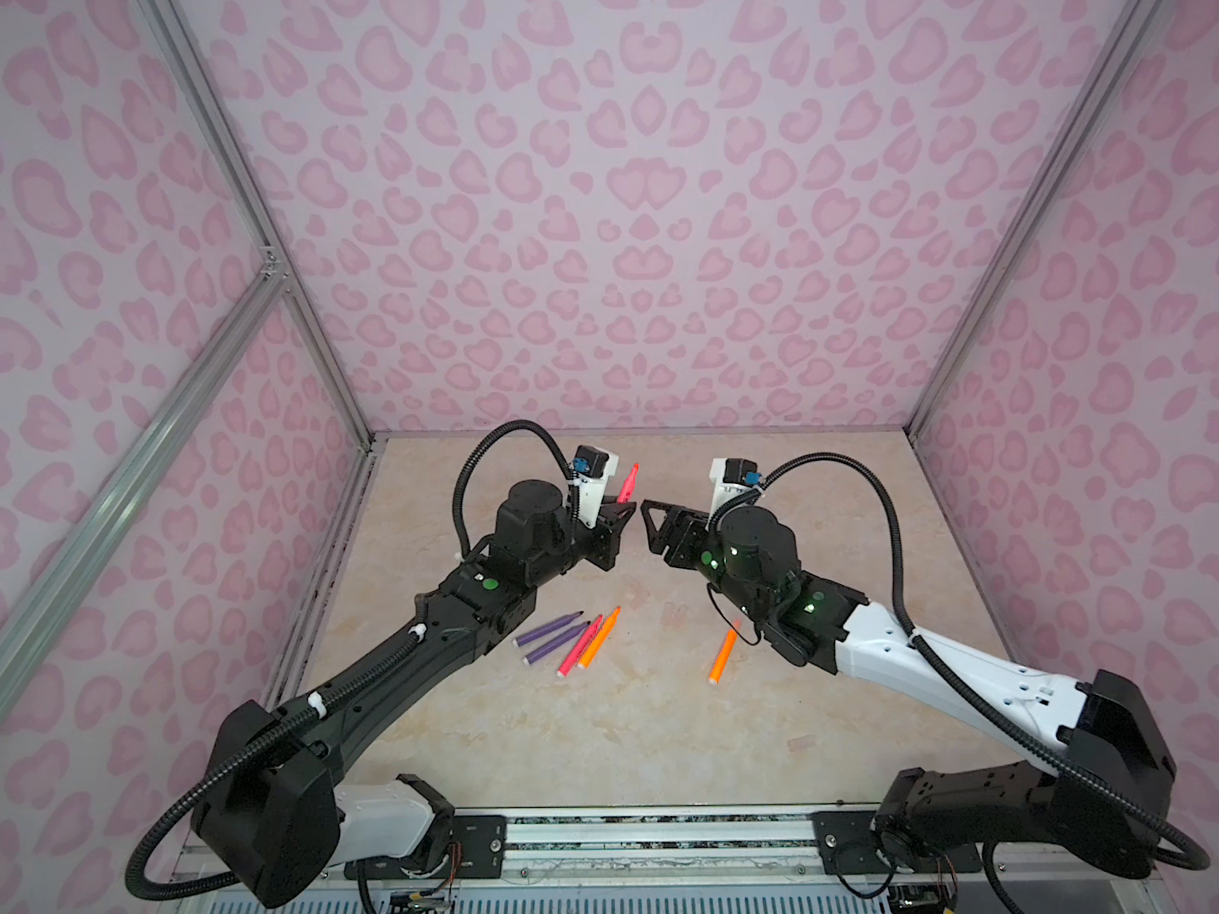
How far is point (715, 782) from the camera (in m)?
0.805
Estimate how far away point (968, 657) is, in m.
0.487
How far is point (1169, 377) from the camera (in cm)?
71.4
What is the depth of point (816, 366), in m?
1.149
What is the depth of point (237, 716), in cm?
42.9
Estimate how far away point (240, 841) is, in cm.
41.9
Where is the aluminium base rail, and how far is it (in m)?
(742, 831), 0.768 m
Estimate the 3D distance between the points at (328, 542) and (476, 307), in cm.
53.2
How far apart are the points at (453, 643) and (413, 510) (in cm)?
64.5
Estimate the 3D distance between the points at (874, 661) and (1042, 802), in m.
0.155
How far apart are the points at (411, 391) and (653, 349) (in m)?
0.503
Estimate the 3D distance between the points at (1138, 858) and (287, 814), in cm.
59.8
